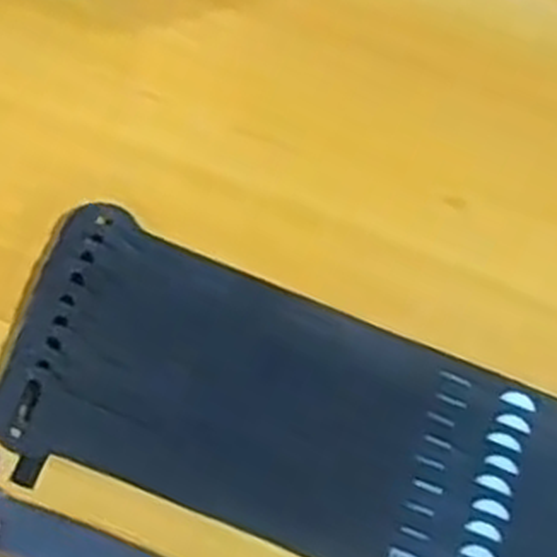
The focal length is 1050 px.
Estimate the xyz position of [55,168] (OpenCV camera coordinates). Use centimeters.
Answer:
(-8.0, -4.0, 37.5)

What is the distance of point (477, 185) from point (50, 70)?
16.0 centimetres

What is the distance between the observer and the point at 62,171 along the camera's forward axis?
1.229 feet

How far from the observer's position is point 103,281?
349 mm

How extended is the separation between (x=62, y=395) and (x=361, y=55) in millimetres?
159

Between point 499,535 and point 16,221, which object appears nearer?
point 499,535

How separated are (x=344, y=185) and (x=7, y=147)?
0.122 meters

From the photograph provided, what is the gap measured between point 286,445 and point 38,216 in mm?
118

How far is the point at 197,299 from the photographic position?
0.352 metres

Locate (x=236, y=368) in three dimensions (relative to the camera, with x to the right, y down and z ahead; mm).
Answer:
(-14, 29, 349)

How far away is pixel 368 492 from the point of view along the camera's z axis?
1.114ft

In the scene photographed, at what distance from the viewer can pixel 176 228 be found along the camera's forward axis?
363 mm

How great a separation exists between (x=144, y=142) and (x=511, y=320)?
14.2 centimetres

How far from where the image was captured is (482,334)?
35.0 centimetres

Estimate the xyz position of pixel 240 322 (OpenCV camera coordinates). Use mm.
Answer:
(-13, 14, 352)

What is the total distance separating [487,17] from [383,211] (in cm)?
8.4

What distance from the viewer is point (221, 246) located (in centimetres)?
36.0

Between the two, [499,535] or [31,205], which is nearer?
[499,535]

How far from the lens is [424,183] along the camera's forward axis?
36.9 cm

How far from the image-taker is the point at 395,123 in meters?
0.374
